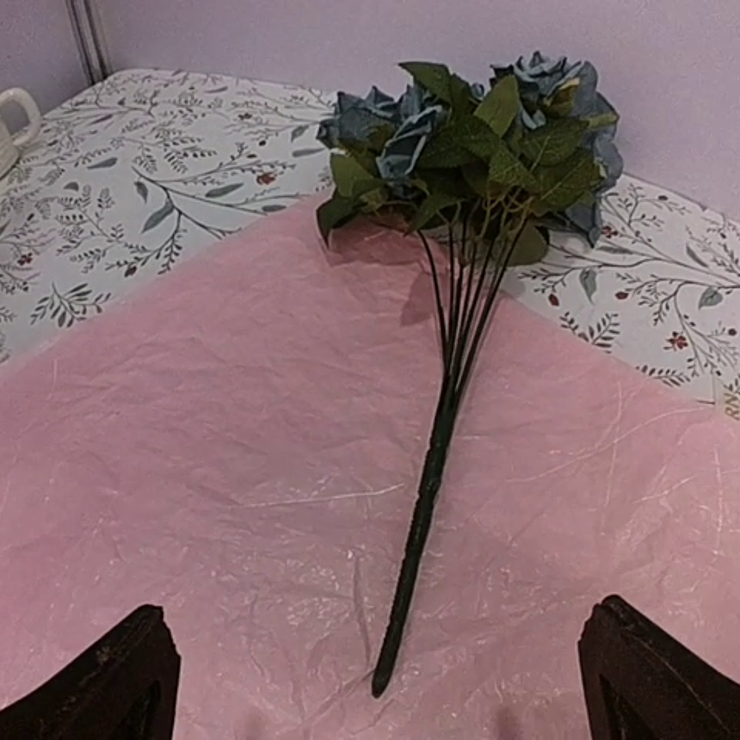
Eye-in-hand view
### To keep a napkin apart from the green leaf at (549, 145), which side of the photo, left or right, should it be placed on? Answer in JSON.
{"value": "left"}

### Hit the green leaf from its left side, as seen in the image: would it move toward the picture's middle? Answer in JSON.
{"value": "no"}

